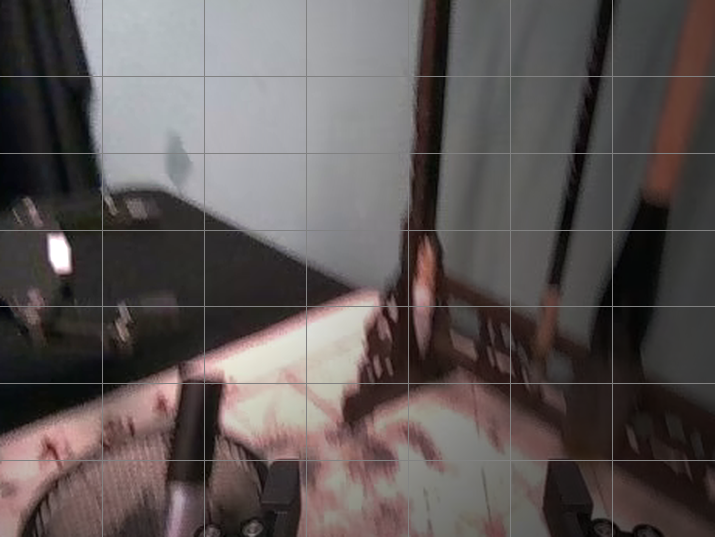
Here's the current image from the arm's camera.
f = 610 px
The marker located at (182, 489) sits 240 millimeters from the camera.
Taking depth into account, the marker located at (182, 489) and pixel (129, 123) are 703 millimeters apart.
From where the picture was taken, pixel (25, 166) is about 894 millimeters away.
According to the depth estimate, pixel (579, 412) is 277 millimeters from the camera.
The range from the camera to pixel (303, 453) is 380 millimeters.
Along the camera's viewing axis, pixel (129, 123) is 840 millimeters out.
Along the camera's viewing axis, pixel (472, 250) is 477 millimeters out.
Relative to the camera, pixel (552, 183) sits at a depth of 409 millimeters.
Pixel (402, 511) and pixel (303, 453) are 75 millimeters apart.
